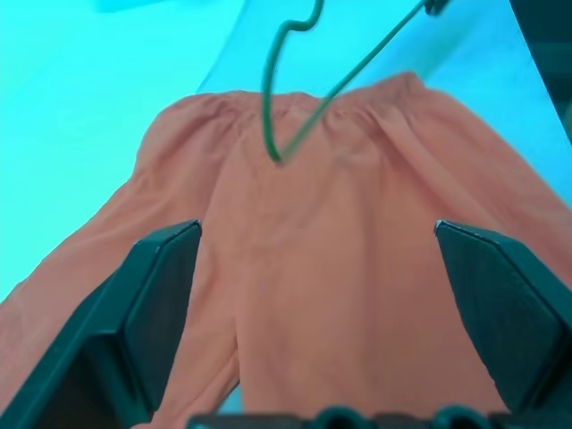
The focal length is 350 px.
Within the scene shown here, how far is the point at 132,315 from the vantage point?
0.062 m

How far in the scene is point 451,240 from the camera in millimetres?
99

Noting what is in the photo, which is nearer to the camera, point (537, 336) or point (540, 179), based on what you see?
point (537, 336)

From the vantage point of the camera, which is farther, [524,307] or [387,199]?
[387,199]

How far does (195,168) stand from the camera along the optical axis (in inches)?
12.40

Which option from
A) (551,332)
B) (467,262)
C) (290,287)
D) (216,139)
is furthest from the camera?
(216,139)

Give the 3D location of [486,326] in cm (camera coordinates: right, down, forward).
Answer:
(4.6, 2.6, 8.1)

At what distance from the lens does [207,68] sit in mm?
505

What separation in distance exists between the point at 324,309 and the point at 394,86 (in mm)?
225

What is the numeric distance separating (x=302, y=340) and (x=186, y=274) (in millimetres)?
142

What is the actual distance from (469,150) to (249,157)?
175 millimetres

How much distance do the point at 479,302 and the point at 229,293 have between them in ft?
0.594

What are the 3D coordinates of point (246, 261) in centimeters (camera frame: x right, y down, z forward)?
(-2.8, 3.3, 24.9)

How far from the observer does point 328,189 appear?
0.888 ft

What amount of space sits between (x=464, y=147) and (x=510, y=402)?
0.237 metres

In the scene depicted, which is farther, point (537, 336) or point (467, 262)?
point (467, 262)

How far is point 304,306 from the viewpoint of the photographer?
0.744 feet

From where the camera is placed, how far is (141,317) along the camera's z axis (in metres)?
0.065

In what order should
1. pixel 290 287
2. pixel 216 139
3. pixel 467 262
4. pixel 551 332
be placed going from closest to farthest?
pixel 551 332
pixel 467 262
pixel 290 287
pixel 216 139

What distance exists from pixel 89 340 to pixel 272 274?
185mm

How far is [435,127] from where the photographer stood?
0.290 m

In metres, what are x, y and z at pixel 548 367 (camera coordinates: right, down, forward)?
(0.048, 0.028, 0.063)

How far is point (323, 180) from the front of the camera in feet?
0.903
